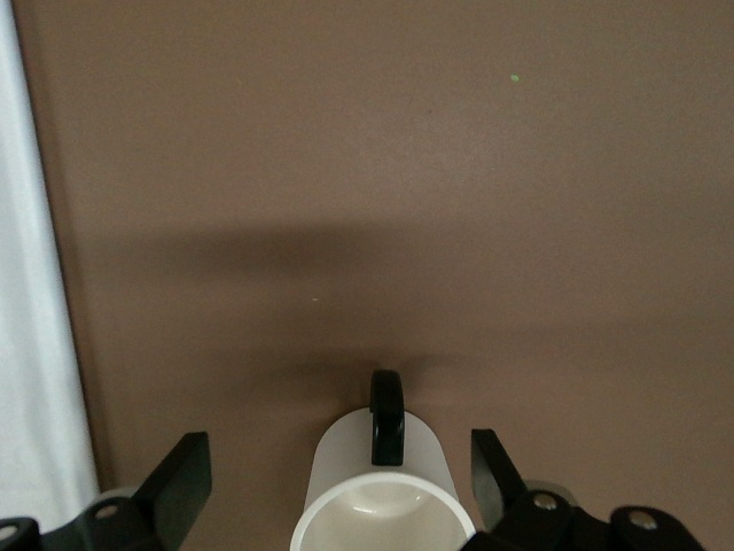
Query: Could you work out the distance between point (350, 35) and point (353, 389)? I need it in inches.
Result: 8.5 in
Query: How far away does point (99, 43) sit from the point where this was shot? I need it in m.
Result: 0.253 m
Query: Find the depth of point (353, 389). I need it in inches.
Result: 11.4 in
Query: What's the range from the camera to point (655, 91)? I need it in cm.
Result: 25.8 cm
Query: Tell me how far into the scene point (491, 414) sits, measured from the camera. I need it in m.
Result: 0.294 m
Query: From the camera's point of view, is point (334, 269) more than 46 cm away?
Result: No
